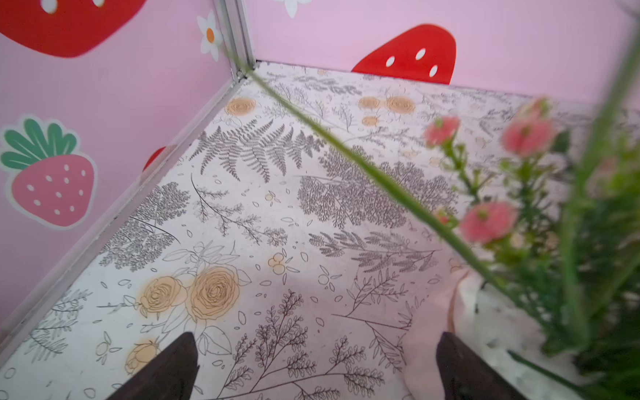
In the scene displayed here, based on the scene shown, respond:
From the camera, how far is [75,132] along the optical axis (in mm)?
236

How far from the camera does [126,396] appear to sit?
0.064m

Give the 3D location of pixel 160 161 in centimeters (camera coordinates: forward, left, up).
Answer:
(28.6, 18.6, 4.2)

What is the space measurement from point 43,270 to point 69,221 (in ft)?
0.149

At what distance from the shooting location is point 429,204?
0.223 metres

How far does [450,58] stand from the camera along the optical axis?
12.97 inches

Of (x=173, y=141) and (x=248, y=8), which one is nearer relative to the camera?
(x=173, y=141)

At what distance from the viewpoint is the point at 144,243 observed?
0.215 m

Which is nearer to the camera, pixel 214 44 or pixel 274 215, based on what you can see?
pixel 274 215

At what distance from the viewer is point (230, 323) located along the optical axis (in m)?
0.172

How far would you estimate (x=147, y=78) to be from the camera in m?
0.289

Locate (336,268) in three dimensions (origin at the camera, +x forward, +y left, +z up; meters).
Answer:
(0.192, -0.013, -0.051)

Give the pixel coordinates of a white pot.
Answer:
(500, 327)

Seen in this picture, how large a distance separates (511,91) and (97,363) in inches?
20.00

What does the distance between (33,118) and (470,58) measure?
470 millimetres

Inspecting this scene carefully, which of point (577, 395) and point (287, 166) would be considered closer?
point (577, 395)

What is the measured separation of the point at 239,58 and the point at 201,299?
345mm

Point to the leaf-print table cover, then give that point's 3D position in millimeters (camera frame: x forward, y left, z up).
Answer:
[265, 211], at (227, 50, -10)

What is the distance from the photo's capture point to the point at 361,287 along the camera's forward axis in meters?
0.183
